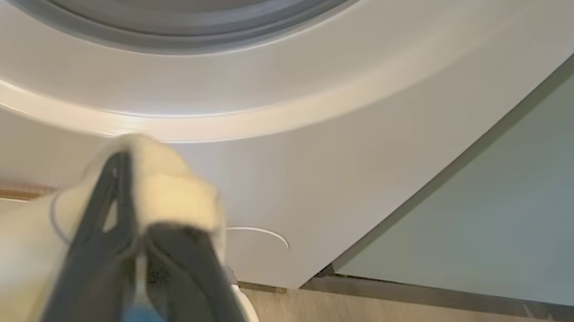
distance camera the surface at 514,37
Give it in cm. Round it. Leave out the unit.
37
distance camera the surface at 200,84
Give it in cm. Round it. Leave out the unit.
38
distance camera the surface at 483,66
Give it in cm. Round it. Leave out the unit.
39
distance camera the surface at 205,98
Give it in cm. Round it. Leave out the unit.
39
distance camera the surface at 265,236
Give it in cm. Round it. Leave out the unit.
53
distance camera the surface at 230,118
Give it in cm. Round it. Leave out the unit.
40
